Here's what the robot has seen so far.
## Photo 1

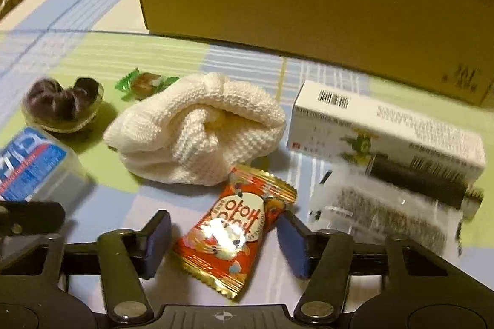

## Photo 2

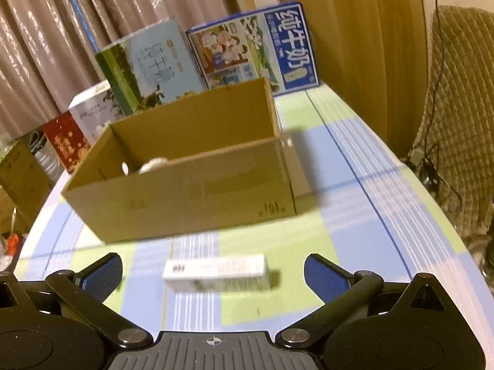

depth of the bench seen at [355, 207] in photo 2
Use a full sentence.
From where the picture was taken, the bench seen at [355, 207] in photo 2 is about 34.5 cm away.
